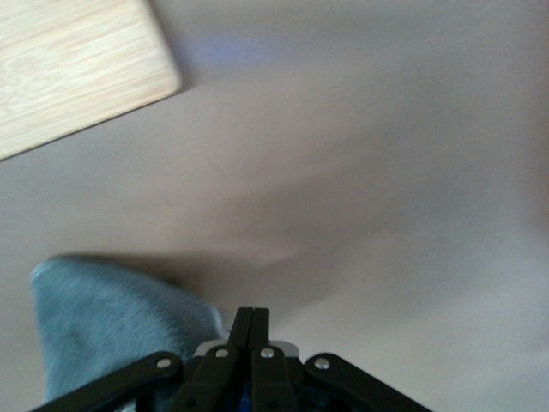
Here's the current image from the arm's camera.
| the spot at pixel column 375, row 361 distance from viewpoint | 28.1 centimeters |
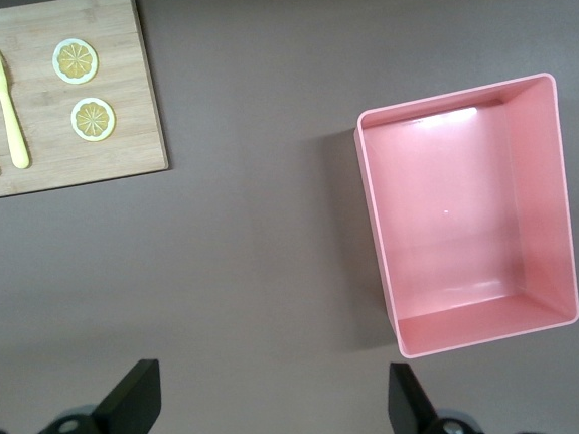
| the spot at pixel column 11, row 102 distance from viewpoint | 55.4 centimeters |
